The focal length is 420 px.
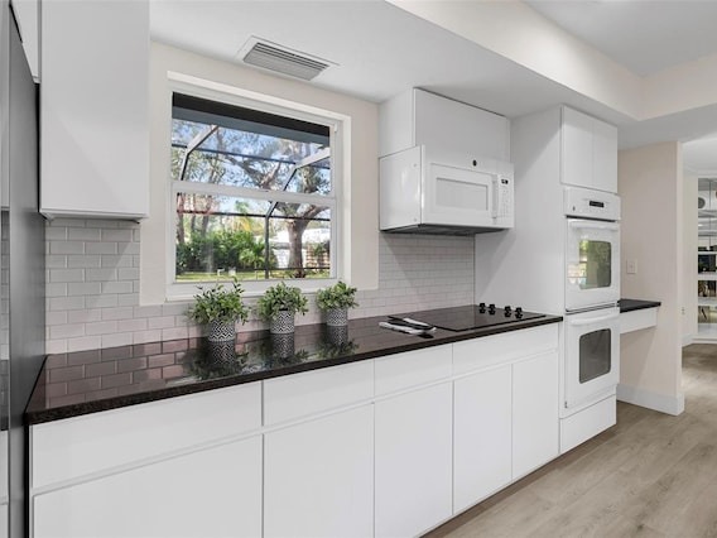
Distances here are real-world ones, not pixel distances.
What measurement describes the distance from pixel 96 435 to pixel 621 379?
4012 mm

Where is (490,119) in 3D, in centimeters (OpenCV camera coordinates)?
(88, -100, 278)

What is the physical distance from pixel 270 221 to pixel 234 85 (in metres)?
0.71

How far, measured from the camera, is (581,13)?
2.20m

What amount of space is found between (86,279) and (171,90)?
0.95 metres

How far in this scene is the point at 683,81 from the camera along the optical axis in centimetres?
275

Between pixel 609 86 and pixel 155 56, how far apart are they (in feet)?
8.68

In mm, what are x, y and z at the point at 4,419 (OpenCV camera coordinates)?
(-712, 304, 879)

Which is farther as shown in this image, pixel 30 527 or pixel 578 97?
pixel 578 97

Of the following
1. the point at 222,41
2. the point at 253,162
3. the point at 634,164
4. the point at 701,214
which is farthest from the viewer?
the point at 701,214

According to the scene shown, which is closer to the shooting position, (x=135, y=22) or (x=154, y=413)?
(x=154, y=413)

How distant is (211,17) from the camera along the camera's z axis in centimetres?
174

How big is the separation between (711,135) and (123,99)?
13.5ft

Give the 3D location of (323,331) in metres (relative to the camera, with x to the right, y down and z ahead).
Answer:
(-0.18, 0.32, 2.20)

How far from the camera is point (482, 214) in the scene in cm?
262

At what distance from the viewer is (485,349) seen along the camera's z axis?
2176 mm

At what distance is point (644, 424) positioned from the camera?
317cm

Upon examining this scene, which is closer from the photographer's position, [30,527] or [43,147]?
[30,527]

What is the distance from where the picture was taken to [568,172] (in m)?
2.66

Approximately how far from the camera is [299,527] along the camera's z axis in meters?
1.57

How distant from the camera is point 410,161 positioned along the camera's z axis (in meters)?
2.40

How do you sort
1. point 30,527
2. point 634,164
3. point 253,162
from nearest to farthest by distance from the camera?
point 30,527
point 253,162
point 634,164

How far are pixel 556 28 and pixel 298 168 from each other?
1.65m
